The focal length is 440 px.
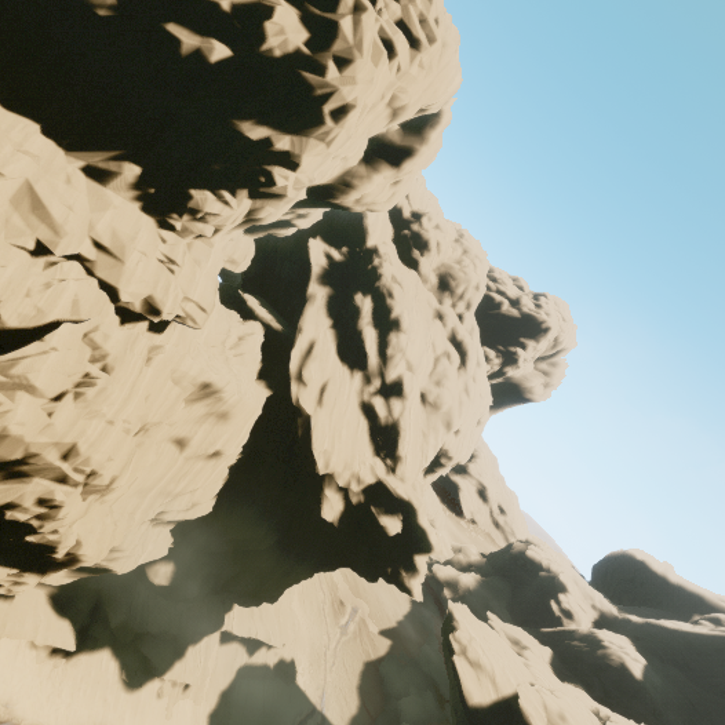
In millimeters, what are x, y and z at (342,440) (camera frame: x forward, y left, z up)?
(33726, 1574, -6072)

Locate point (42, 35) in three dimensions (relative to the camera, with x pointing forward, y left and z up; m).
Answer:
(14.98, 10.75, 10.92)

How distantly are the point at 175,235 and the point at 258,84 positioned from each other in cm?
682

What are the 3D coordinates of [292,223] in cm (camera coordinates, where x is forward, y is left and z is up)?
(3531, 555, 1087)

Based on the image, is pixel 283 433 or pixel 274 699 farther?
pixel 274 699

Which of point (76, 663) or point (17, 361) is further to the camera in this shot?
point (76, 663)

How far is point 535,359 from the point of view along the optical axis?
234 ft

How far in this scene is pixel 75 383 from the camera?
1528 cm

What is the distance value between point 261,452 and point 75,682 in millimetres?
17423

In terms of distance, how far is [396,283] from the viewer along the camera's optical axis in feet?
138

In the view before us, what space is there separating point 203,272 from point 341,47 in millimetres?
10813

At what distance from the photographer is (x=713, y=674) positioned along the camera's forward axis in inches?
2166

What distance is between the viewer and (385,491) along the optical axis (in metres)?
34.6

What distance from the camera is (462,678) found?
3604cm

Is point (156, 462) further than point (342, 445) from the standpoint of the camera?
No

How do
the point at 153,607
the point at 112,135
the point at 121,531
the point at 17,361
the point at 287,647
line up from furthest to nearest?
1. the point at 287,647
2. the point at 153,607
3. the point at 121,531
4. the point at 112,135
5. the point at 17,361

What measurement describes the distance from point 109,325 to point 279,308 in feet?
80.1

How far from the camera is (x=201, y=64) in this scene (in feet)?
54.0

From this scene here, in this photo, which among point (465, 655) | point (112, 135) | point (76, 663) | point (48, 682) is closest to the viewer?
point (112, 135)

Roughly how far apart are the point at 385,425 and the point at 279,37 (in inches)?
1064

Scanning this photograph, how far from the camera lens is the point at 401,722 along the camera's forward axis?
45386mm

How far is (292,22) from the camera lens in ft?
56.7

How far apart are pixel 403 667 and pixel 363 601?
359 inches
